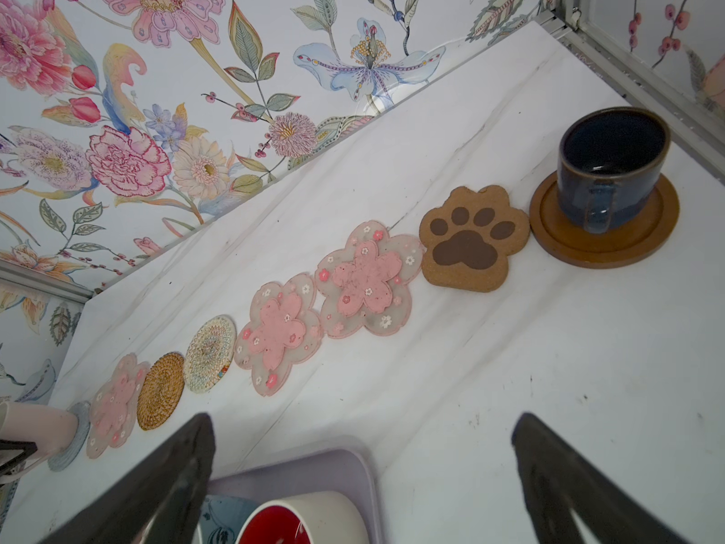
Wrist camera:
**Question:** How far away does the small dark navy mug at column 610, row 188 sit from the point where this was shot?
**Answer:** Around 214 millimeters

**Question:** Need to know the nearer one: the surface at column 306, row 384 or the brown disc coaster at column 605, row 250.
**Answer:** The brown disc coaster at column 605, row 250

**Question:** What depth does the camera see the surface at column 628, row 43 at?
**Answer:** Around 376 millimeters

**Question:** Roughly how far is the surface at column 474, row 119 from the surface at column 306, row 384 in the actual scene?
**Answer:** Around 387 millimeters

